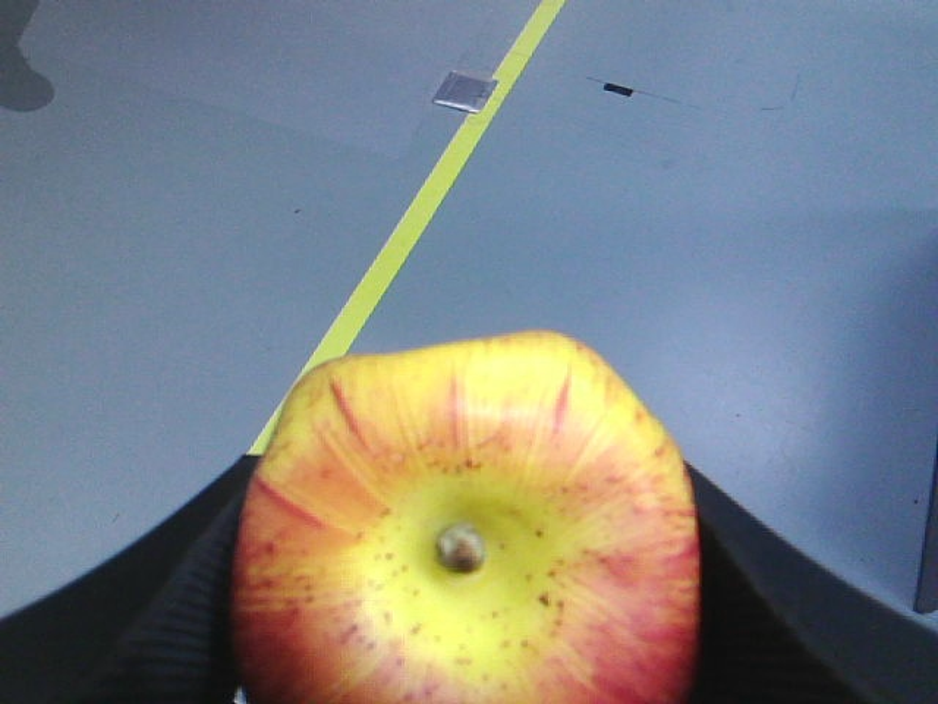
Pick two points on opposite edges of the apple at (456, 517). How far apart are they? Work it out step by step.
True span ≈ 5.7 cm
Endpoints: (242, 517), (695, 517)
Span in the image = 695 − 242 = 453 px
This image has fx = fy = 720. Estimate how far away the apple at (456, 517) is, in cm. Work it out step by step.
Distance from the camera = focal length × true span ÷ span in the image = 720 × 5.7 ÷ 453 = 9.1 cm
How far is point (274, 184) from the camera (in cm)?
155.3
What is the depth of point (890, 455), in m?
1.14
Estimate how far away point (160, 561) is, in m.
0.08
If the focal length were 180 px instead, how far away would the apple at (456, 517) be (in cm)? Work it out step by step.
Distance from the camera = focal length × true span ÷ span in the image = 180 × 5.7 ÷ 453 = 2.3 cm
